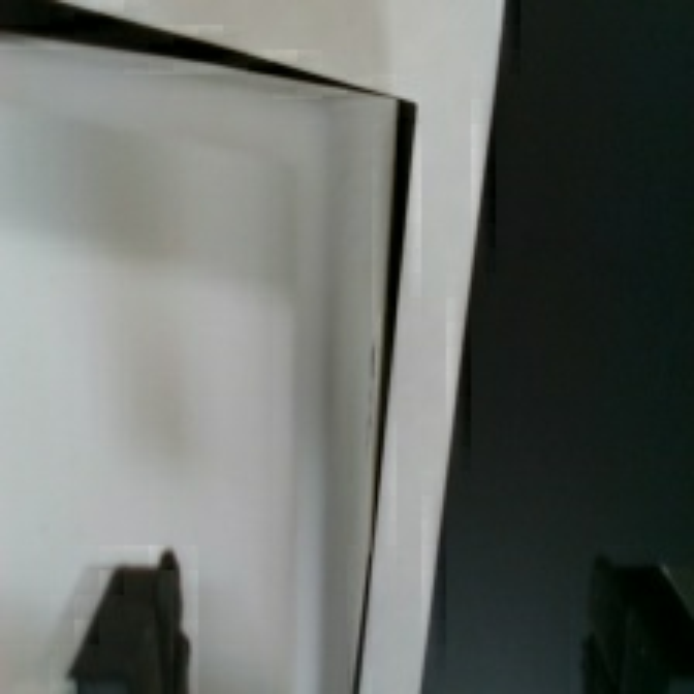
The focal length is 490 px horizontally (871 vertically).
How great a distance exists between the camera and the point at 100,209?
0.125 metres

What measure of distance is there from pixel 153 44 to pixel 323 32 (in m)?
0.047

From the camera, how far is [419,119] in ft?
0.465

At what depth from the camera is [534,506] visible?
0.596 ft

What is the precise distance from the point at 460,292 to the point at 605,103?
2.42 inches

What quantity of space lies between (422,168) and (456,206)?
1.2cm

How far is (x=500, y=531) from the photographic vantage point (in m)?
0.184

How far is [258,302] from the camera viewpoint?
125mm

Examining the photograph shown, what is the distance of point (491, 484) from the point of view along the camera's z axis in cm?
18.1

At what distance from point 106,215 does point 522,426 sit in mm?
139

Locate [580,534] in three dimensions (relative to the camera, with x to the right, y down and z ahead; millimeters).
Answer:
(84, 40, 181)

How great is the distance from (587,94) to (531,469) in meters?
0.075

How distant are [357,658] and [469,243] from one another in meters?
0.086

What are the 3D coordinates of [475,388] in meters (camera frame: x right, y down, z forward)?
(0.044, 0.010, 0.175)

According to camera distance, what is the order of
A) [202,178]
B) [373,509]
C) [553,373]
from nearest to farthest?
[202,178] → [373,509] → [553,373]

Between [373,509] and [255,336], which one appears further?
[373,509]

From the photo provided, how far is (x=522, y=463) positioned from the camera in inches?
7.08

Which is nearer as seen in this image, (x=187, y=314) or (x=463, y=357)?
(x=187, y=314)

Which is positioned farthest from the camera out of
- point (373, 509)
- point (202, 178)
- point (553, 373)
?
point (553, 373)

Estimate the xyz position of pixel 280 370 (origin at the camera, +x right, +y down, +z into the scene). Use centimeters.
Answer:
(-1.9, 0.4, 12.7)

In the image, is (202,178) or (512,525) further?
(512,525)

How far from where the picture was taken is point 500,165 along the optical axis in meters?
0.164

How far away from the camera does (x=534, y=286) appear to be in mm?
170
